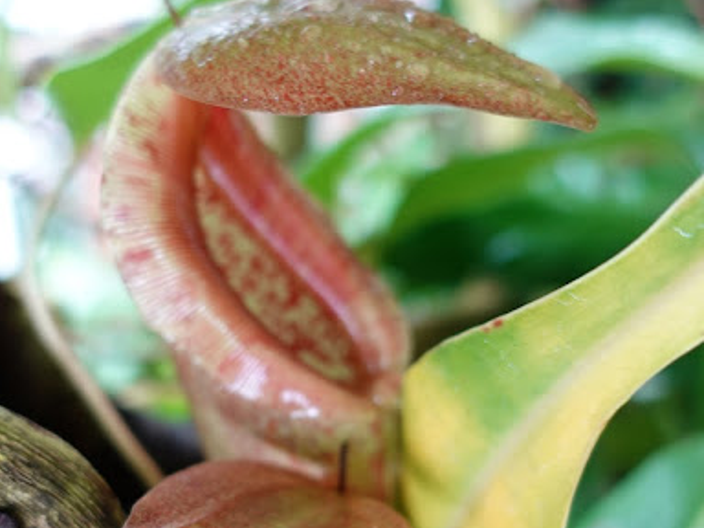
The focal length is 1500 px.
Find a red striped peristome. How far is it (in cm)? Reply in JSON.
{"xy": [253, 294], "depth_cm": 22.7}
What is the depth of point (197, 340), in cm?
21.3
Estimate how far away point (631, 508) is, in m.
0.291
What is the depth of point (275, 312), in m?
0.227
